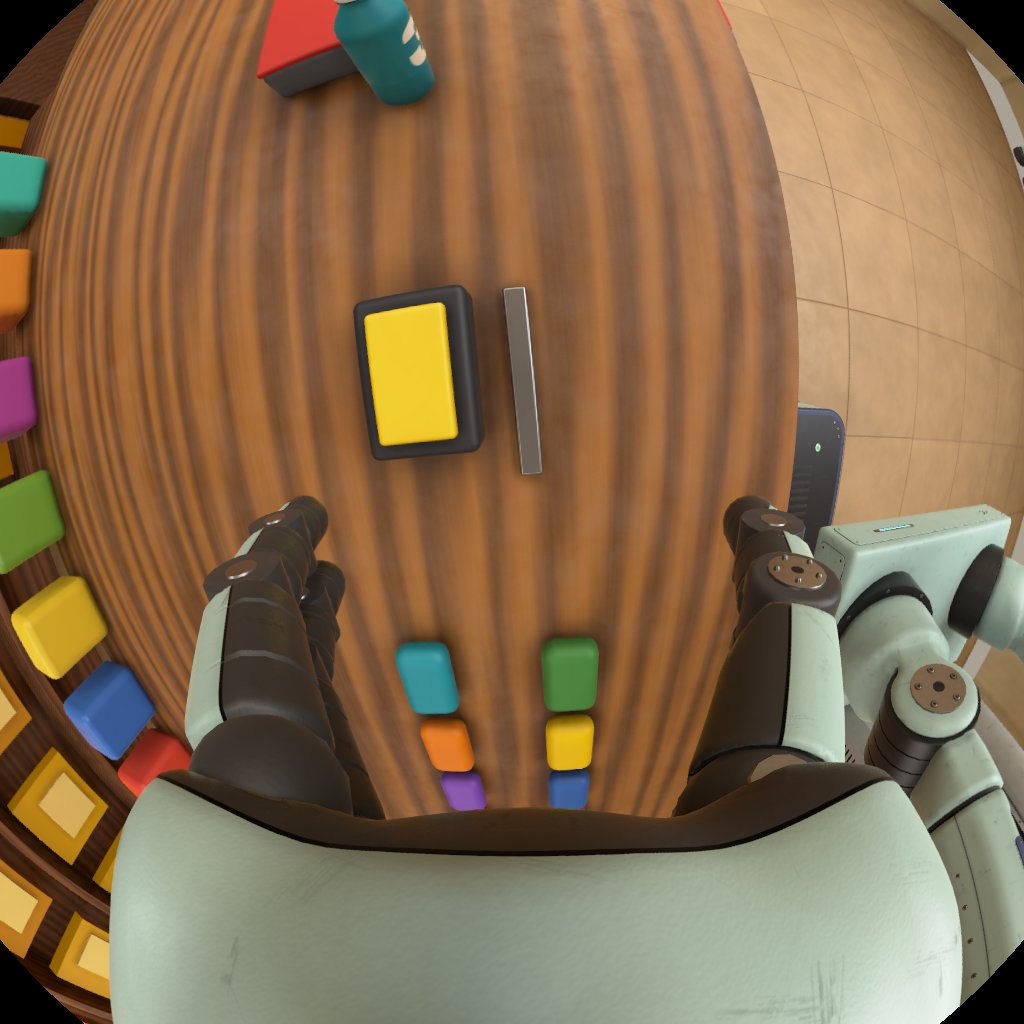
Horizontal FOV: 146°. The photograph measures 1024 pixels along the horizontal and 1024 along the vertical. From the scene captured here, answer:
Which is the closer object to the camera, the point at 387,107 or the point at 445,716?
the point at 387,107

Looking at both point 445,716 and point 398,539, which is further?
point 445,716

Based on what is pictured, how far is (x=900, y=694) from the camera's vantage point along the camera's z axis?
224 millimetres

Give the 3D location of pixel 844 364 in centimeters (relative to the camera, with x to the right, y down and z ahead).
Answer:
(112.1, -49.8, 96.5)

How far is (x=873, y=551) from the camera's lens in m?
0.334

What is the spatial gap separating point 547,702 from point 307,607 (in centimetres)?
35.6

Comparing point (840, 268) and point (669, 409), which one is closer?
point (669, 409)

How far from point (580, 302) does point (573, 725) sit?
1.479ft

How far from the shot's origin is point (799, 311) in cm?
92.3

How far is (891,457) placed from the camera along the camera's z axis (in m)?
1.062

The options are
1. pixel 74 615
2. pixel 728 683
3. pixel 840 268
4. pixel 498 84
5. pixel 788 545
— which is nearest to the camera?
pixel 728 683

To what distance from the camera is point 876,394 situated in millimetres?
986

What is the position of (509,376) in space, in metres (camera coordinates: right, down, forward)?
(-0.002, -0.112, 0.320)

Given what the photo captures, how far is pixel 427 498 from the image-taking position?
0.362 m

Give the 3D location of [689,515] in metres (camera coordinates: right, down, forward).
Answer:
(0.169, 0.003, 0.359)

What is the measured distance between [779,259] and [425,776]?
80.4cm

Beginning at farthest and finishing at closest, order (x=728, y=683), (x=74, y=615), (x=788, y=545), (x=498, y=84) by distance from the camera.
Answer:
1. (x=74, y=615)
2. (x=498, y=84)
3. (x=788, y=545)
4. (x=728, y=683)

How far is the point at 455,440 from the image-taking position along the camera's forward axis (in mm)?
296

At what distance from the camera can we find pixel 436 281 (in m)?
0.292

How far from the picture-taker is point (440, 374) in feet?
0.876

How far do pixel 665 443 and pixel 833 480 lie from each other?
90.9cm

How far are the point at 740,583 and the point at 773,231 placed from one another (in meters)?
0.365

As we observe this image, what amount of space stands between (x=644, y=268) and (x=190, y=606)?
0.678m
